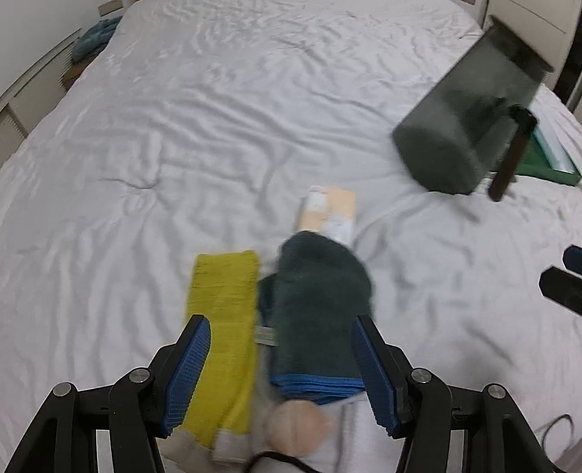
Input: When you look at this picture and think about how far things are from the camera, which would you say is nearer, the folded yellow cloth @ (226, 329) or the small printed packet @ (329, 211)?
Output: the folded yellow cloth
Input: Which is further into the scene, the point at (506, 176) or the white bed sheet @ (184, 147)?
Output: the white bed sheet @ (184, 147)
Input: Check: the point at (282, 117) nearer than 540 millimetres to camera? (yes/no)
Output: yes
